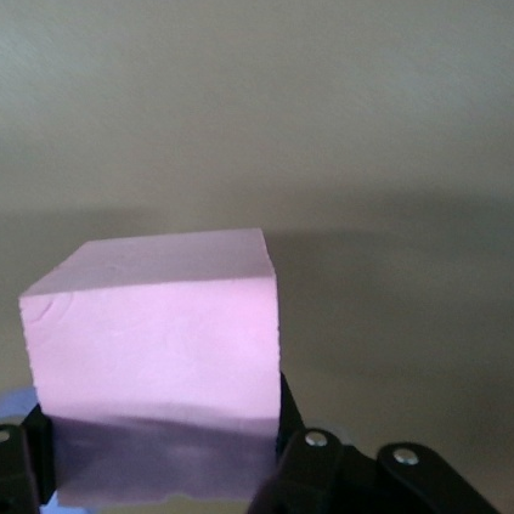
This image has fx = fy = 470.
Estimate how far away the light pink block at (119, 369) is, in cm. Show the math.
Physical size ≈ 6.3 cm
Opposite edges: (32, 374), (279, 362)
Size in pixels = √((279 - 32)² + (374 - 362)²) = 247 px
Distance = focal length · physical size / size in pixels = 470 · 6.3 / 247 = 12.0 cm
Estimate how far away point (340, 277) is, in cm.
27.9
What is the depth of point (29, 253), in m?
0.282
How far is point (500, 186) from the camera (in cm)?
26.6
